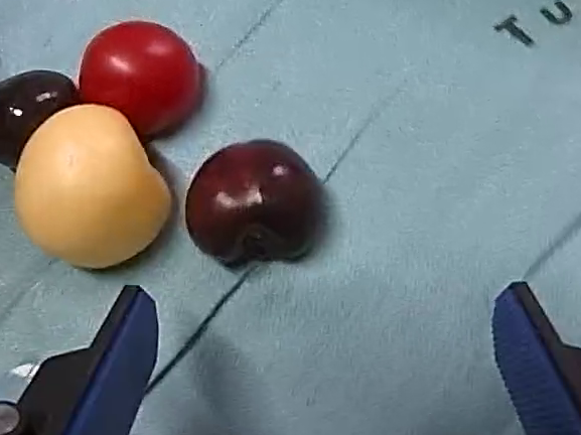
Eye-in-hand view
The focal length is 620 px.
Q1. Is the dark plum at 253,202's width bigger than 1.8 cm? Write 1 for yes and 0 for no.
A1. 1

